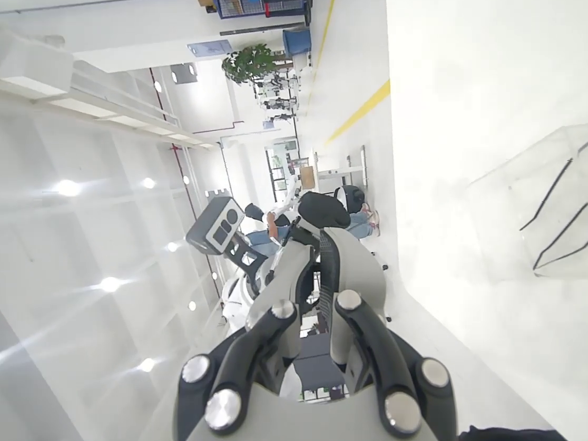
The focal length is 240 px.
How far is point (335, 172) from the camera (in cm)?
274.7
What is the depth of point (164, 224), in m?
5.32
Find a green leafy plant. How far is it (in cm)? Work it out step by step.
Position in the image: (246, 65)
Edge pixels: (225, 73), (274, 54)
Span in the image = sqrt((274 - 225)^2 + (73 - 54)^2) = 53 px
True span: about 110.2 cm
Distance from the camera = focal length * true span / span in the image = 240 * 110.2 / 53 = 499.0 cm
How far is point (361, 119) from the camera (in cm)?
249.3
